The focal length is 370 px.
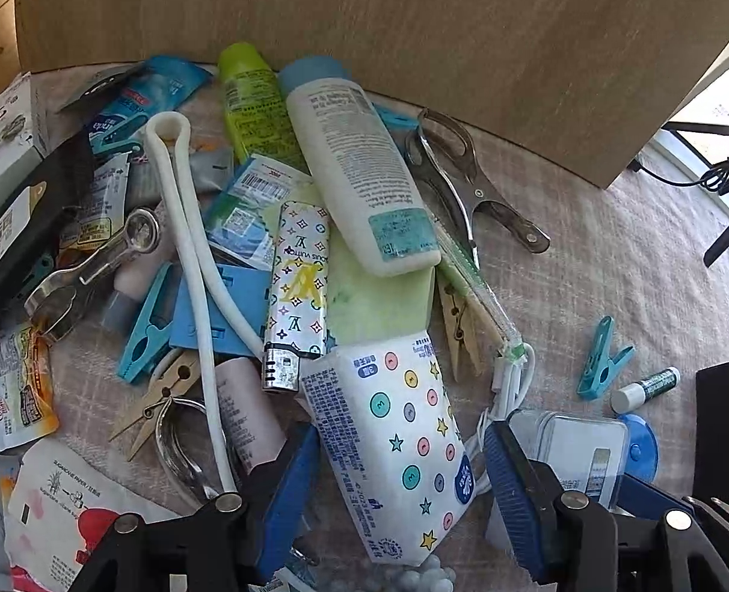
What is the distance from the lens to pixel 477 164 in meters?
0.195

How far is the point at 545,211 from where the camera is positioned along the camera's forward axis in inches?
8.70

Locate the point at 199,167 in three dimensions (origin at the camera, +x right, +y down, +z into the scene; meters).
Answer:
(-0.086, -0.067, 0.170)

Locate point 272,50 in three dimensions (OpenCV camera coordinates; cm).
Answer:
(-6.5, -16.5, 20.2)

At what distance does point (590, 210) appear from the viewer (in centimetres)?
23.4

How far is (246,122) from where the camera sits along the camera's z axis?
0.604 feet

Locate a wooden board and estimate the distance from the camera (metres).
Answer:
(409, 14), 0.173 metres

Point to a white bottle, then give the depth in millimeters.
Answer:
(359, 164), 153 millimeters

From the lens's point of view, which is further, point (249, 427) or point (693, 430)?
point (693, 430)

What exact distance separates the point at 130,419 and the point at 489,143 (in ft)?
0.855

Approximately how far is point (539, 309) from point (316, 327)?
0.128m

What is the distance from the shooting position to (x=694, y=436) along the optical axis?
0.187 metres

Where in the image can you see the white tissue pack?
(403, 436)

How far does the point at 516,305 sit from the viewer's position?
18.9 cm

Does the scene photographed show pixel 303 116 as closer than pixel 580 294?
Yes

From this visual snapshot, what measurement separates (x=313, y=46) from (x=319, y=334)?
18.8cm

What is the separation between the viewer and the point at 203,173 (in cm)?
17.0

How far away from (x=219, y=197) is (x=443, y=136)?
146mm

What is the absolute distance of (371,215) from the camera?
0.146m

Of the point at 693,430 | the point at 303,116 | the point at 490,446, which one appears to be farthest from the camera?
the point at 693,430
